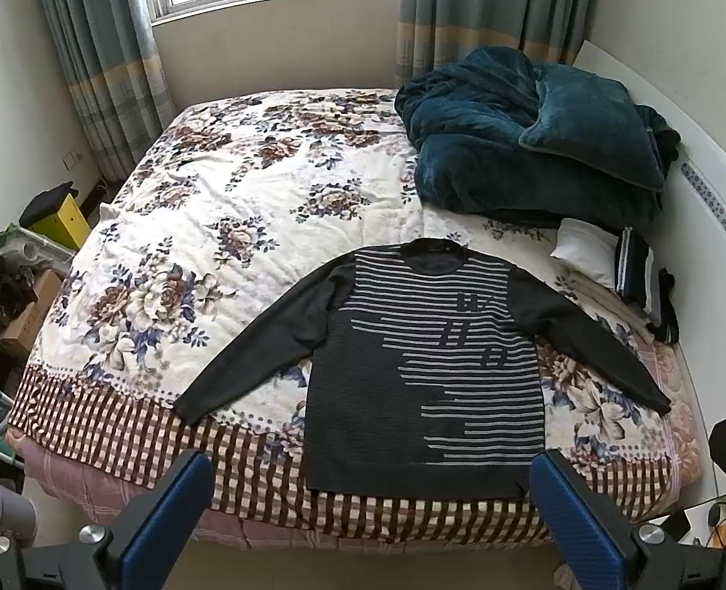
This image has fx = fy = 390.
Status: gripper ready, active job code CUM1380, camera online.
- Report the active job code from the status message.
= CUM1380
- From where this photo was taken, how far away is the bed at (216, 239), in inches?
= 29.2
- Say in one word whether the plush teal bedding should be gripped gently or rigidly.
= gently
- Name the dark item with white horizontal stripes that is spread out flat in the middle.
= a long-sleeved sweater
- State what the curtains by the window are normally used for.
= blocking light and giving privacy
